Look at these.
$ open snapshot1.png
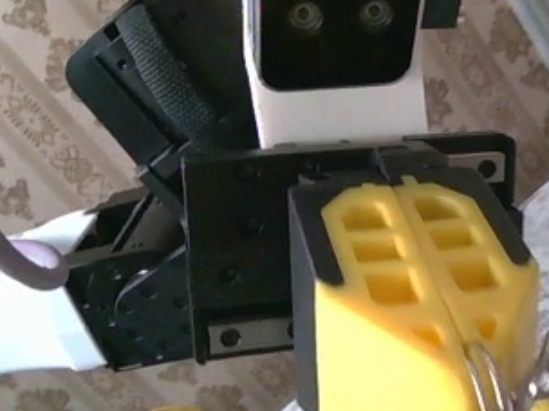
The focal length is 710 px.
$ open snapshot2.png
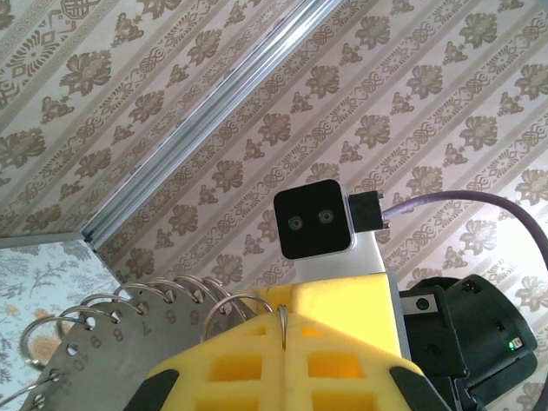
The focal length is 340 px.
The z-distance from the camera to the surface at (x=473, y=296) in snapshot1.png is 14.4 cm.
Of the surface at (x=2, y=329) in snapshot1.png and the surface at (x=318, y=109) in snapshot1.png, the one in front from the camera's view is the surface at (x=318, y=109) in snapshot1.png.
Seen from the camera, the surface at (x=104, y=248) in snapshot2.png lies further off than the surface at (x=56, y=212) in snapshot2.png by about 14.4 cm.
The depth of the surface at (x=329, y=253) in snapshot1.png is 15.5 cm.
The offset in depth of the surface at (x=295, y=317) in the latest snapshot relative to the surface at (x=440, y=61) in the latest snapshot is -55.5 cm.
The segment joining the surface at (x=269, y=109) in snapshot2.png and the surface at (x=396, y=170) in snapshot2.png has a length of 28.0 cm.
